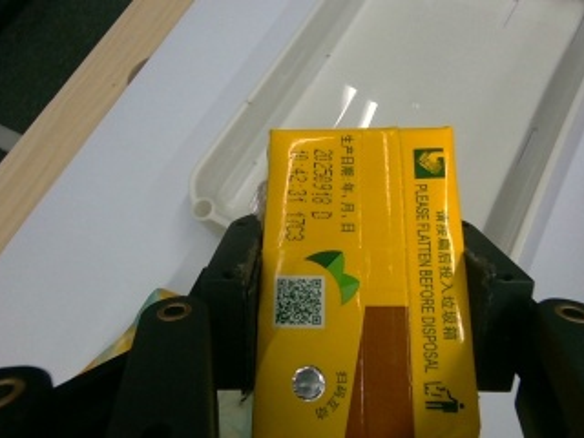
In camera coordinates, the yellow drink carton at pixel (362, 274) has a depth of 8.1 centimetres.
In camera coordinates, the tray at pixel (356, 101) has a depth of 31.4 centimetres.
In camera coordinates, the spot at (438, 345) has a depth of 7.5 centimetres.
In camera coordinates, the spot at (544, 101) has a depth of 28.3 centimetres.
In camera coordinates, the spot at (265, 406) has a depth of 7.4 centimetres.
